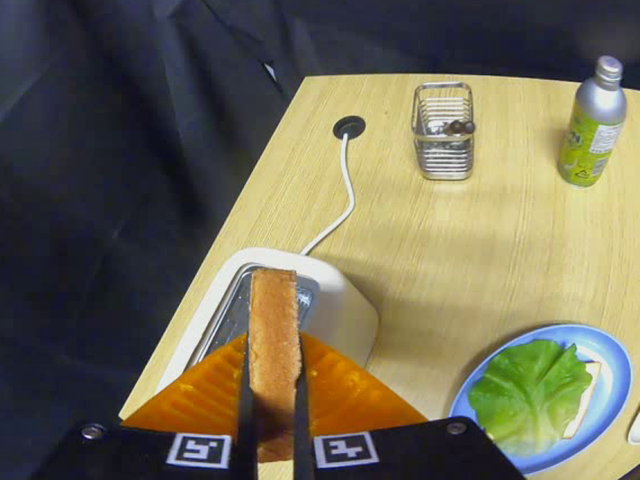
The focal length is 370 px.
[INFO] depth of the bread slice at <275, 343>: 11.9 centimeters
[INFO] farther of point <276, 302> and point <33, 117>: point <33, 117>
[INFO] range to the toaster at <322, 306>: 27.4 centimeters
